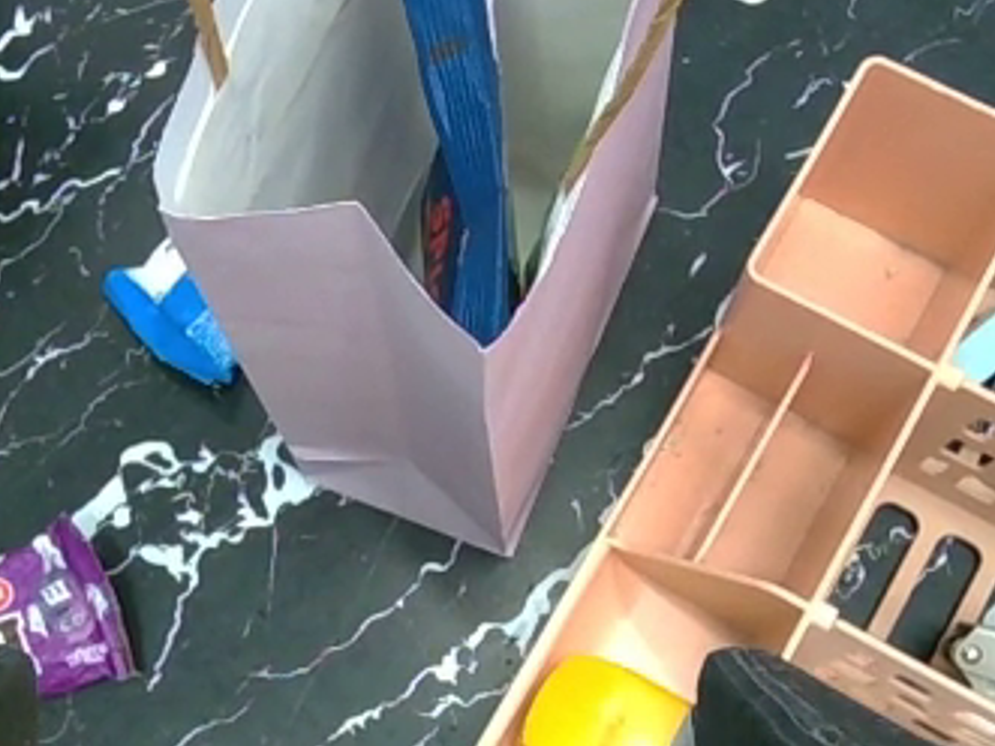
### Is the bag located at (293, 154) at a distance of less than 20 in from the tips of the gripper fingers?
yes

